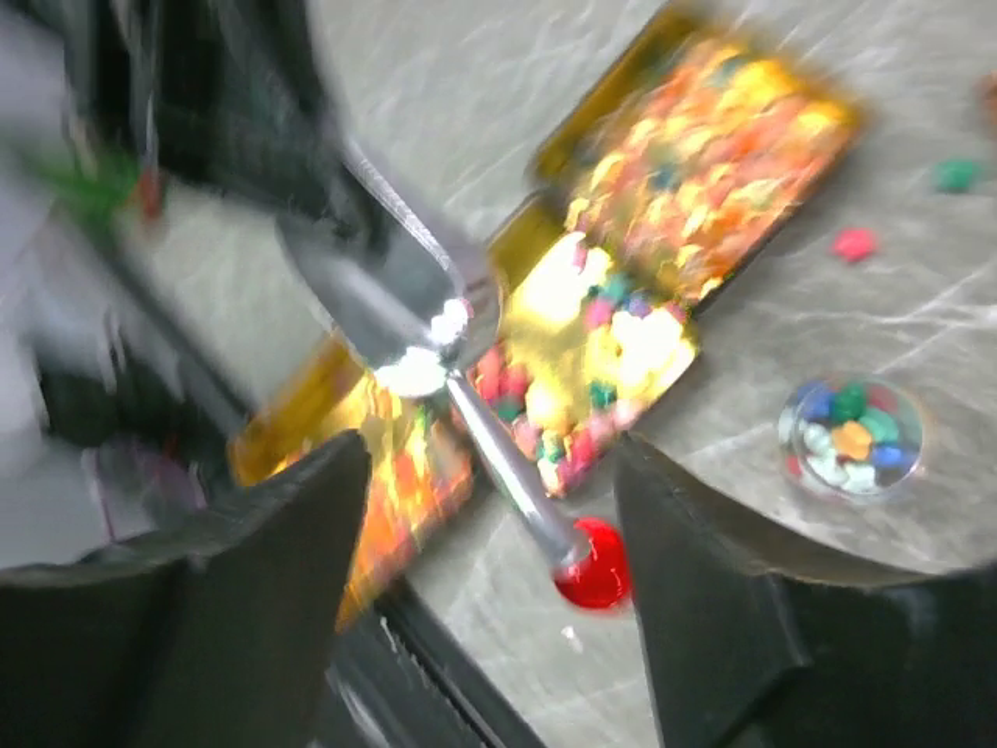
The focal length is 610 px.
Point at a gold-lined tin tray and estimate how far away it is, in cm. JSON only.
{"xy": [704, 136], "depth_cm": 46.3}
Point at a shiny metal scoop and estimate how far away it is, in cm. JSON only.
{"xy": [413, 299], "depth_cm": 21.3}
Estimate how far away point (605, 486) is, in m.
0.463
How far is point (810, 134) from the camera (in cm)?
43.4
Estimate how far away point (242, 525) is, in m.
0.088
